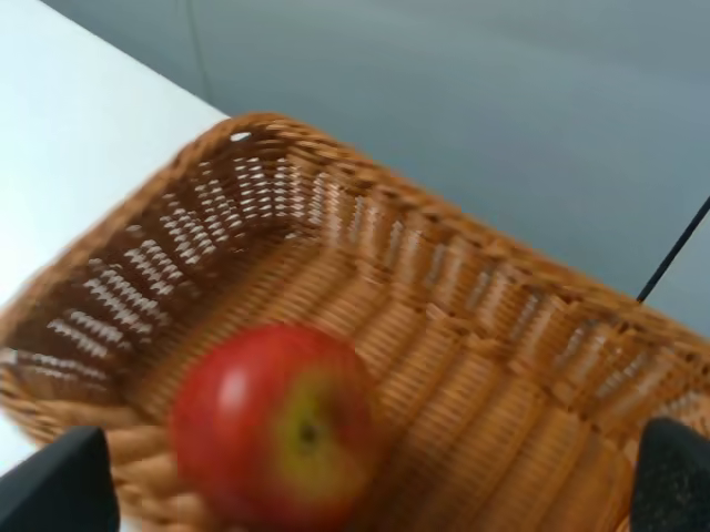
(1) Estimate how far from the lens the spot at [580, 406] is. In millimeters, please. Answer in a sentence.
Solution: The camera is separated from the spot at [580, 406] by 348 mm.
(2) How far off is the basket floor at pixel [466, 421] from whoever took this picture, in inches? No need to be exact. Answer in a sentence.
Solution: The basket floor at pixel [466, 421] sits 14 in from the camera.
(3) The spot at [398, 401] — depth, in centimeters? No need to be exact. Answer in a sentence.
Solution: The spot at [398, 401] lies at roughly 35 cm from the camera.
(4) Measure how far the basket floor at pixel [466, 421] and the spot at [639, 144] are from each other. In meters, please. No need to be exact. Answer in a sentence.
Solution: Measured point to point, the basket floor at pixel [466, 421] and the spot at [639, 144] are 0.28 m apart.
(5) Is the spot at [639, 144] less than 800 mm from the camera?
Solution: yep
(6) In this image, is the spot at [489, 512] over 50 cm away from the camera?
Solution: nope
